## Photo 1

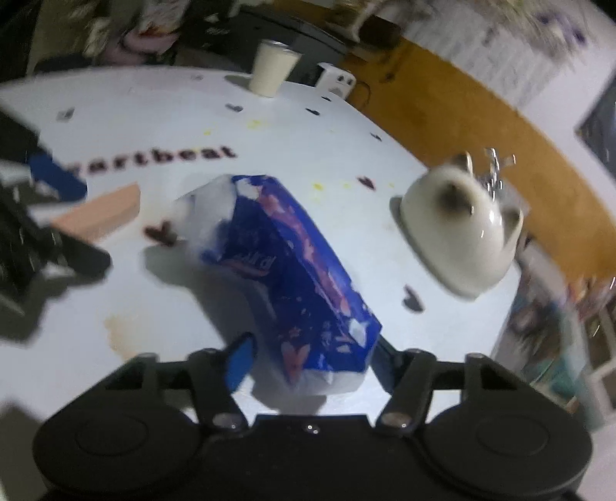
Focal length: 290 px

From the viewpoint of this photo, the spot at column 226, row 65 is 1.231m away.
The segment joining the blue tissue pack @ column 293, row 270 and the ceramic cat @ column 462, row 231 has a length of 0.230m.
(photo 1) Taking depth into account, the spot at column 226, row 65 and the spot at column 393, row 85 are 0.902m apart.
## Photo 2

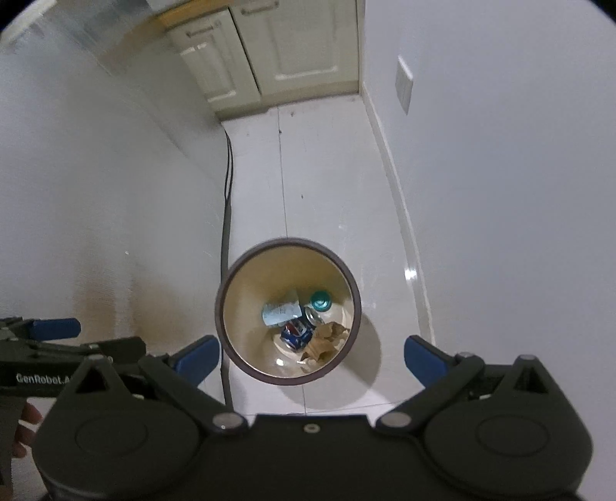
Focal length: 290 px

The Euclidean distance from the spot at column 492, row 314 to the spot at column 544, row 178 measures 0.205m.
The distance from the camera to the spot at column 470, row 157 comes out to 0.319m.
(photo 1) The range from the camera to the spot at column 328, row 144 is 0.461m.
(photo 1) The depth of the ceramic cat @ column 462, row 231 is 0.275m.
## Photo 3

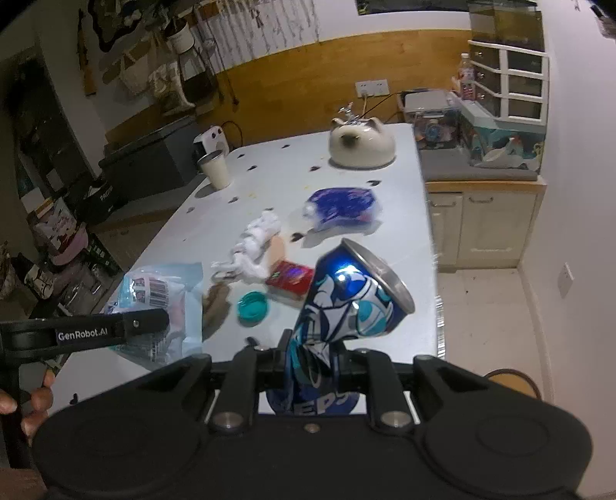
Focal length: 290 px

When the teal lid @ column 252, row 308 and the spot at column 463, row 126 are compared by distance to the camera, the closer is the teal lid @ column 252, row 308.
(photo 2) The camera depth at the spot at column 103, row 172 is 0.352m.
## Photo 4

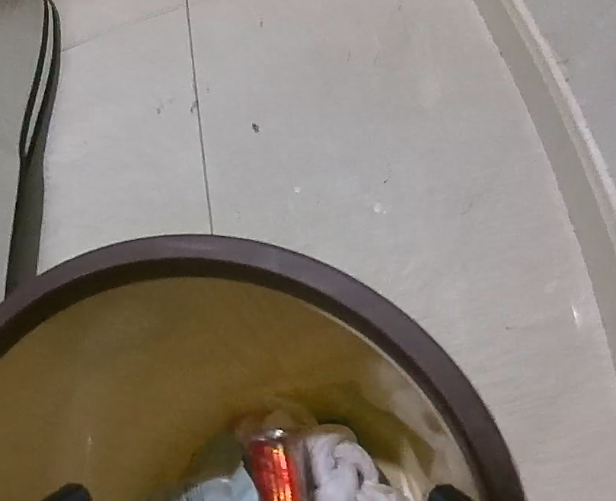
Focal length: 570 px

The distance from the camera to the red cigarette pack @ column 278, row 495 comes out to 0.319m.
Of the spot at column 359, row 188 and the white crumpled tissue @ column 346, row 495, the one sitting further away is the spot at column 359, row 188.
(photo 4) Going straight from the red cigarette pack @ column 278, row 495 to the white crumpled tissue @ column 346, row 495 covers 0.041m.
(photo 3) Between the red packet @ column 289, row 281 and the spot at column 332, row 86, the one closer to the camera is the red packet @ column 289, row 281.
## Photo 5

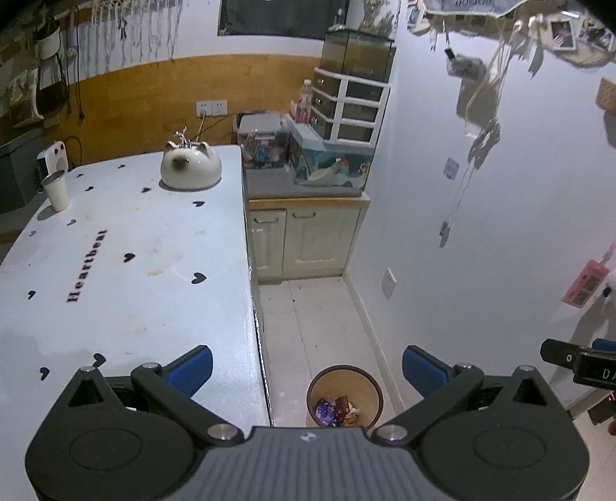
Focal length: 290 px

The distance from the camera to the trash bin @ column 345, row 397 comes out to 1.005m.
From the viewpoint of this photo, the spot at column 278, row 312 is 1.390m away.
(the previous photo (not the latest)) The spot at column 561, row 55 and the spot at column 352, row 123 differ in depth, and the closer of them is the spot at column 561, row 55.
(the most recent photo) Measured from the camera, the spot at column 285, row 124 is 1.201m away.
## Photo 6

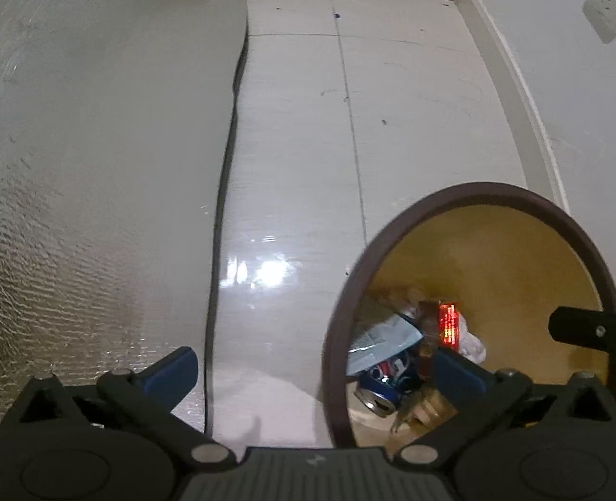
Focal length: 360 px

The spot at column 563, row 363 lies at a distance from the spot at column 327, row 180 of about 0.372m.
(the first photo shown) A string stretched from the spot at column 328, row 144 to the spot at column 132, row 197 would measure 0.354m.
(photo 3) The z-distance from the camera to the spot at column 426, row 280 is 0.393m.
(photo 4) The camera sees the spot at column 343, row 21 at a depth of 0.567m.
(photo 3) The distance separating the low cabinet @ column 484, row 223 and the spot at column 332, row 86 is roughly 1.034m.
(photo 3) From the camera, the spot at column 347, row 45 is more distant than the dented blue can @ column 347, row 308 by 1.040m.
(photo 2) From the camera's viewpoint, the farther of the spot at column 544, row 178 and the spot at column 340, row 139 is the spot at column 340, row 139.
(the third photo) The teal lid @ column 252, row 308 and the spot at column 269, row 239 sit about 0.155m from each other.
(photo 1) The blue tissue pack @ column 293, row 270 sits 0.120m from the camera.
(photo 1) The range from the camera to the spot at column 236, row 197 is 0.125m.
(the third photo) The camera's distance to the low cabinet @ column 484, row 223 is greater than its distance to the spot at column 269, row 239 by 0.524m.
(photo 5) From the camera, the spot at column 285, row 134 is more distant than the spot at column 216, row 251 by 0.637m.
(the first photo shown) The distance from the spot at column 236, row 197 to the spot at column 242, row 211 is 0.007m.
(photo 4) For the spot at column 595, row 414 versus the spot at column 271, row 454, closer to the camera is the spot at column 271, row 454.
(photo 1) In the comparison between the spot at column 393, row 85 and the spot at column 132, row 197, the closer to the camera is the spot at column 132, row 197.
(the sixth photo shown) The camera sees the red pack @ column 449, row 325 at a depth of 0.340m.
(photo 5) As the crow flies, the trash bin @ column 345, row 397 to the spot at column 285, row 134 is 1.131m.
